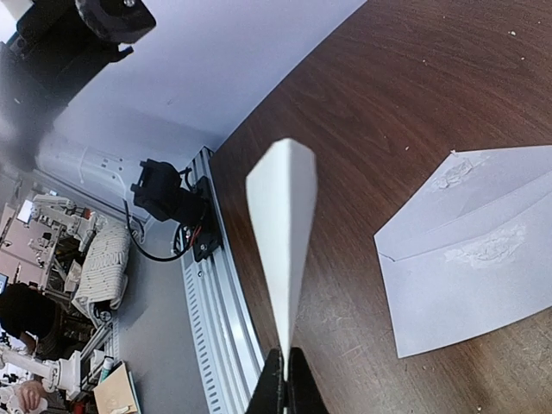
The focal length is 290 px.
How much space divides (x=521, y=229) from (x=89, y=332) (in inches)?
122.46

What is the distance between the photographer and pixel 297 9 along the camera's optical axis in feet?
1.729

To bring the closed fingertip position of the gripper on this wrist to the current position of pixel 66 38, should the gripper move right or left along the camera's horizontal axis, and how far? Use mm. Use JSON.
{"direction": "left", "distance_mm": 133}

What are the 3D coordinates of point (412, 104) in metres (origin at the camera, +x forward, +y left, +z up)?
(0.335, -0.170, 0.129)

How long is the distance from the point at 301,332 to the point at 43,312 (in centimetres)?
273.5

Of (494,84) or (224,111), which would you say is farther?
(224,111)

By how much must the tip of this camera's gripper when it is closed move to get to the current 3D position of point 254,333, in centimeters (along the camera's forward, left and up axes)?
(25.9, 3.4, -11.0)

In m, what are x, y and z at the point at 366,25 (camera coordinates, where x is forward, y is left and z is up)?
(0.477, -0.166, 0.347)

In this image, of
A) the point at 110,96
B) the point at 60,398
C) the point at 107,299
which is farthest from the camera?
the point at 60,398

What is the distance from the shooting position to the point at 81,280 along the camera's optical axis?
0.704m

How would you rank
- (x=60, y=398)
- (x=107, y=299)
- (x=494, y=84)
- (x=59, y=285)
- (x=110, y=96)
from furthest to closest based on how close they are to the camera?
(x=59, y=285) > (x=60, y=398) > (x=107, y=299) > (x=110, y=96) > (x=494, y=84)

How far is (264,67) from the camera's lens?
0.592 meters

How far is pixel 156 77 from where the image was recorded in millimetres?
547

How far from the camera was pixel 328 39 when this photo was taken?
1.778 feet

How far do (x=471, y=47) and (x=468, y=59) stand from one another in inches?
1.11

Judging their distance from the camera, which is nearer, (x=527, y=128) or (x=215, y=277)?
(x=527, y=128)

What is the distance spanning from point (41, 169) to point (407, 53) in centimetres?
82.9

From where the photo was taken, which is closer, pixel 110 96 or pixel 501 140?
pixel 501 140

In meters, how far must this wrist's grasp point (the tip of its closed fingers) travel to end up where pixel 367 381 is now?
0.200

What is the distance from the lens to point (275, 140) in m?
0.503

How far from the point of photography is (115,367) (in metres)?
0.559

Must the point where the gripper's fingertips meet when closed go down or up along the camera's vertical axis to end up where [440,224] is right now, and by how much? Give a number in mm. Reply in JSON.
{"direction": "up", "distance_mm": 36}

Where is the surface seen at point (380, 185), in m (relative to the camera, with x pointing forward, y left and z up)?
(0.323, -0.115, 0.023)

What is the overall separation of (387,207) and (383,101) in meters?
0.162

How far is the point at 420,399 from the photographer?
195mm

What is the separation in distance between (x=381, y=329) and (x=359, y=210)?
0.137m

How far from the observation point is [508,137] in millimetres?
232
